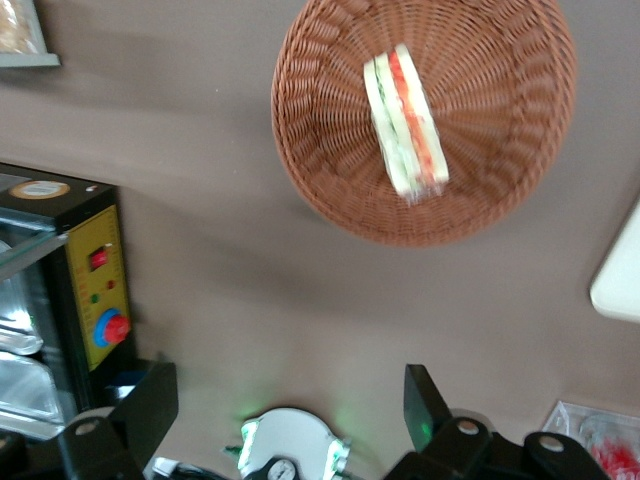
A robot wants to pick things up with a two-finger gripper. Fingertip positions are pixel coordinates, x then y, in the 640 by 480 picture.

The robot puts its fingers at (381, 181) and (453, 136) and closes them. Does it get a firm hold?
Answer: Yes

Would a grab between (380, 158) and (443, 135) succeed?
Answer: Yes

